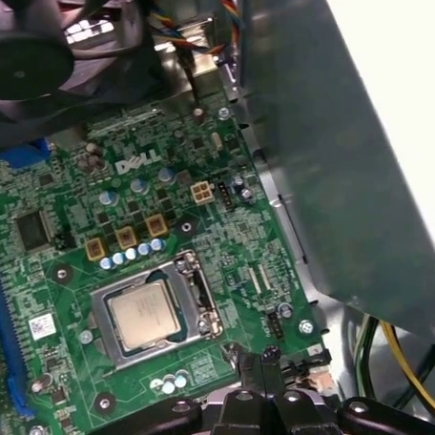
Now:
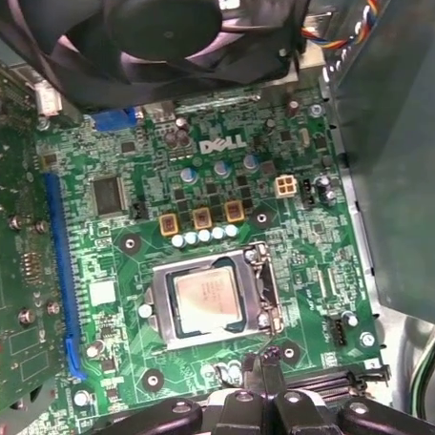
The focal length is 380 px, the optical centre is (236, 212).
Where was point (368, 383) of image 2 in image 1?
[311, 370]
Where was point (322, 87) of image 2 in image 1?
[228, 89]
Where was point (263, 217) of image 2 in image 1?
[188, 225]
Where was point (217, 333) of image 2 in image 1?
[160, 346]
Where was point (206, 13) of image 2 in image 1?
[49, 49]
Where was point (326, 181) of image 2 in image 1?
[240, 181]
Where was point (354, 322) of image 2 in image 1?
[288, 314]
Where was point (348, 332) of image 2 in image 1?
[286, 323]
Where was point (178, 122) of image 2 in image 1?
[88, 148]
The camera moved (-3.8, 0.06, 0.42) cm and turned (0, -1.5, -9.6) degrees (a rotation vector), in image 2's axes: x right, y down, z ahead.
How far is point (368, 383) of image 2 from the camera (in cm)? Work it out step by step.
Same point in image 1: (311, 370)
Lens distortion: small
With the camera's turn undone = (311, 370) rotated by (0, 1.5, 9.6) degrees = (294, 382)
Shift in x = 294 - 368 = -74 px
Pixels from centre = 294 - 236 = 58 px
Depth = (focal length * move right - pixels from centre * move ahead) / shift = (380 * (-3.8) - 58 * 0.42) / (-74) = (-1444 - 24.36) / (-74) = -1468.36 / (-74) = 19.8 cm
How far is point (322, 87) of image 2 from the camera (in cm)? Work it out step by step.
Same point in image 1: (228, 89)
Lens distortion: small
With the camera's turn undone = (228, 89) rotated by (0, 1.5, 9.6) degrees = (259, 90)
Shift in x = 259 - 322 = -63 px
Pixels from centre = 259 - 236 = 23 px
Depth = (focal length * move right - pixels from centre * move ahead) / shift = (380 * (-3.8) - 23 * 0.42) / (-63) = (-1444 - 9.66) / (-63) = -1453.66 / (-63) = 23.1 cm
